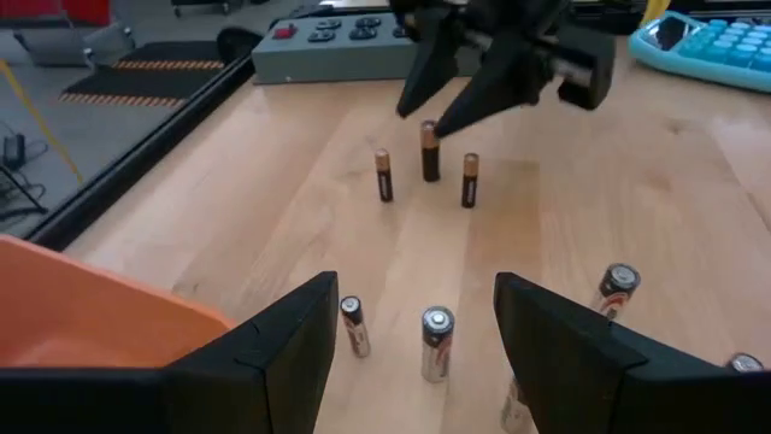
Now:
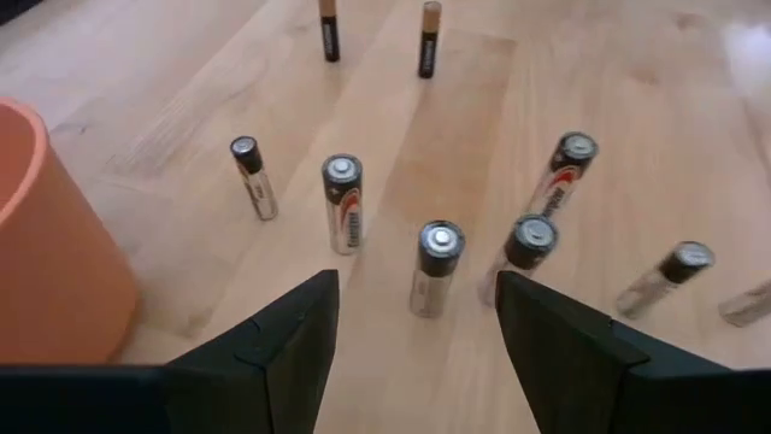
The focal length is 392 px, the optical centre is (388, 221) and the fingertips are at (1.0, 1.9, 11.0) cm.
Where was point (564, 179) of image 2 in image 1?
[615, 302]
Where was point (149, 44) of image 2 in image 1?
[232, 203]
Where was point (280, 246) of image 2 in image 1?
[379, 380]
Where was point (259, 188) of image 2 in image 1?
[360, 334]
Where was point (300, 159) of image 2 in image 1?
[379, 295]
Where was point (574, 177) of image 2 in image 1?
[624, 300]
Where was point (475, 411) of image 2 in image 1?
out of view
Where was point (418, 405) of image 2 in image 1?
out of view
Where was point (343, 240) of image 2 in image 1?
[437, 372]
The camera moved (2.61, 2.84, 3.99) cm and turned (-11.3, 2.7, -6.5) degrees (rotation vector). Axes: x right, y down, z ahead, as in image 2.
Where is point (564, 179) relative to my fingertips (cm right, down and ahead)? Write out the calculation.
Same point in image 1: (615, 302)
Lens distortion: small
Without the rotation = (615, 302) rotated by (11.3, -2.7, 6.5) degrees = (580, 245)
Shift in y = 245 − 179 = 66 px
Pixels from centre = 245 − 221 = 24 px
Depth = (focal length × move down − pixels from centre × move ahead) / shift = (392 × 2.84 − 24 × 3.99) / 66 = (1113.28 − 95.76) / 66 = 1017.52 / 66 = 15.4 cm
Right of the camera = (x − centre x) × depth / focal length = (564 − 388) × 15.4 / 392 = 6.9 cm
Down from the camera = (y − centre y) × depth / focal length = (179 − 221) × 15.4 / 392 = -1.7 cm
From the fingertips = (right, down, depth) − fingertips = (6.9, -1.7, 15.4) − (1.0, 1.9, 11.0) = (5.9, -3.6, 4.4) cm
Would closing now pinch that exact spot? no
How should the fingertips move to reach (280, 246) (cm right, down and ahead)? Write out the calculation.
Same point in image 1: (379, 380)
Lens distortion: small
Without the rotation = (379, 380) rotated by (11.3, -2.7, 6.5) degrees = (349, 293)
Shift in x = 349 − 280 = 69 px
Pixels from centre = 349 − 388 = -39 px
Depth = (focal length × move right − pixels from centre × move ahead) / shift = (392 × 2.61 − (-39) × 3.99) / 69 = (1023.12 − (-155.61)) / 69 = 1178.73 / 69 = 17.1 cm
Right of the camera = (x − centre x) × depth / focal length = (280 − 388) × 17.1 / 392 = -4.7 cm
Down from the camera = (y − centre y) × depth / focal length = (246 − 221) × 17.1 / 392 = 1.1 cm
From the fingertips = (right, down, depth) − fingertips = (-4.7, 1.1, 17.1) − (1.0, 1.9, 11.0) = (-5.7, -0.8, 6.1) cm
Would closing now pinch that exact spot? no
